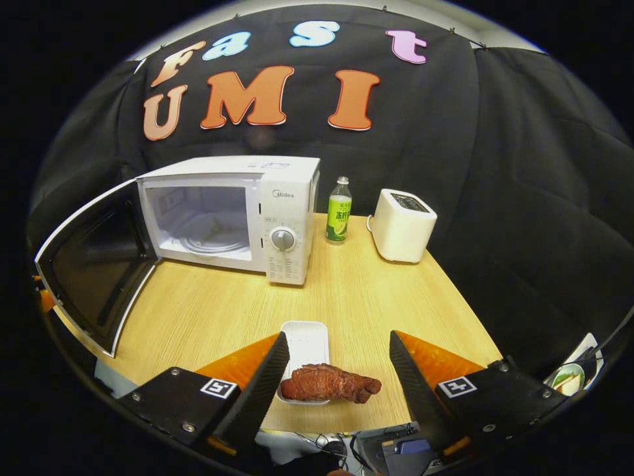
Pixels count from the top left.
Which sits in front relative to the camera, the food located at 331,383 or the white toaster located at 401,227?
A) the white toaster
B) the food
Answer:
B)
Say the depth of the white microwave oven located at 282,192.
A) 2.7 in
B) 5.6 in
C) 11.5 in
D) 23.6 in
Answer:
C)
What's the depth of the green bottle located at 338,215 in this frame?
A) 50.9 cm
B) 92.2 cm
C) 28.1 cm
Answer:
A)
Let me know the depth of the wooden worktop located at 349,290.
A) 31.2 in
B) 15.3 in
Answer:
B)
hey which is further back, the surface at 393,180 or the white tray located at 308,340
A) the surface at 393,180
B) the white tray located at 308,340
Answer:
A)
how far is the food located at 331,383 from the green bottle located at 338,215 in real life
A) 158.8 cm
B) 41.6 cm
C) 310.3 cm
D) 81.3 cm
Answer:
B)
